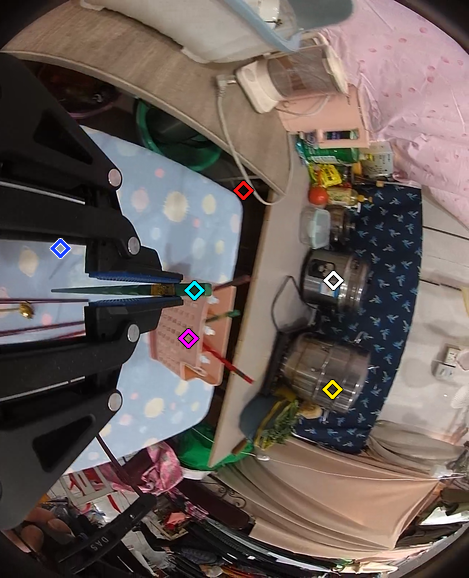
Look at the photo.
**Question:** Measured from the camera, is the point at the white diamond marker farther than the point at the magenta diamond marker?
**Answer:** yes

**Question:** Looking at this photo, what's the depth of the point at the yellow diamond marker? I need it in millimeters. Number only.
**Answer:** 662

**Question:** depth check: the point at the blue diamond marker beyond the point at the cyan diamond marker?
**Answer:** yes

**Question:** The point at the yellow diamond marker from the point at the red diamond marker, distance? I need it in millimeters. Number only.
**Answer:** 786

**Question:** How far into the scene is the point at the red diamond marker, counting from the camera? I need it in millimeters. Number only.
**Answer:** 771

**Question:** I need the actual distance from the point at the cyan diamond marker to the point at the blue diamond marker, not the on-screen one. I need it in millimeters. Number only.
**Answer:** 280

